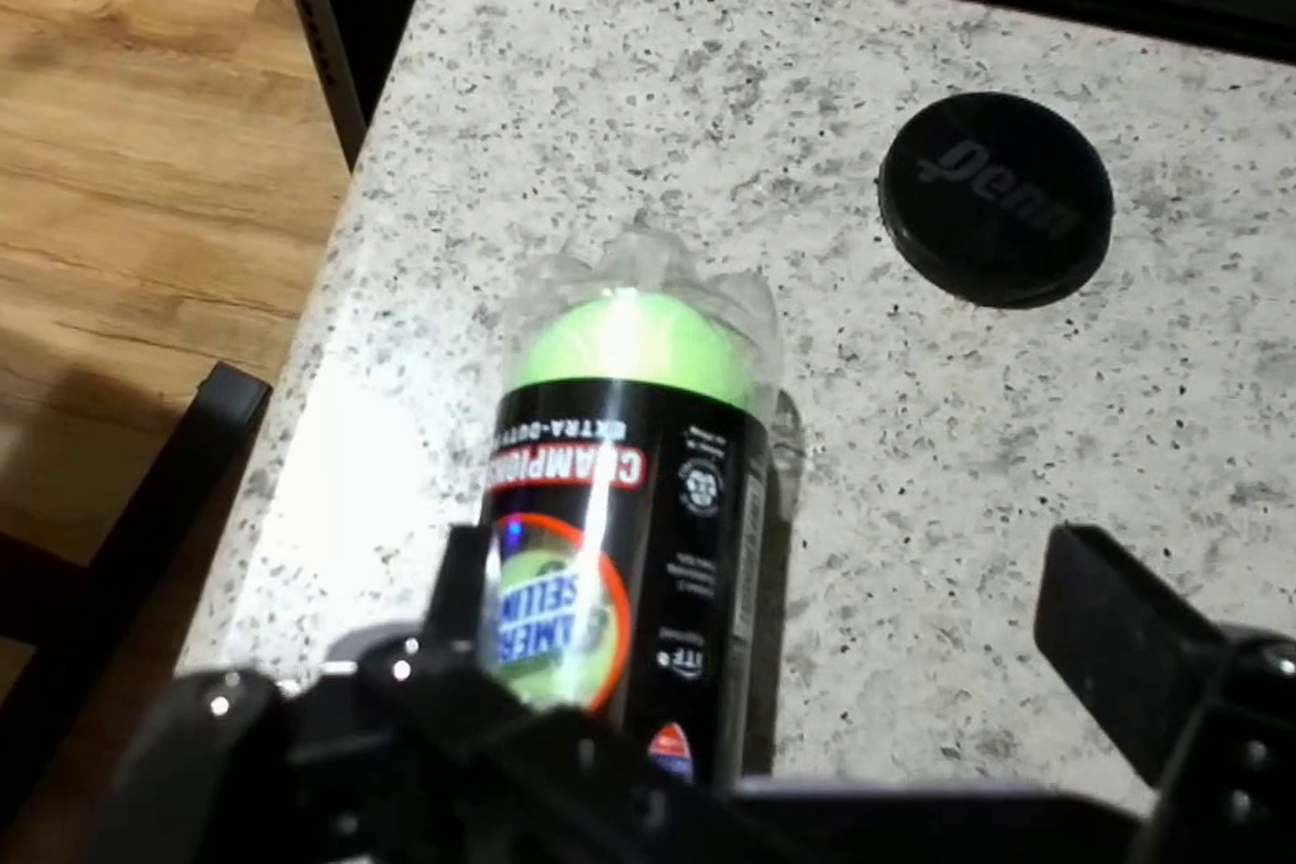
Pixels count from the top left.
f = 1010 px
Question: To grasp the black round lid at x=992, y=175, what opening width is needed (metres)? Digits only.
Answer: 0.078

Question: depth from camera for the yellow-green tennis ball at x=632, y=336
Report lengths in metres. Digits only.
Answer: 0.241

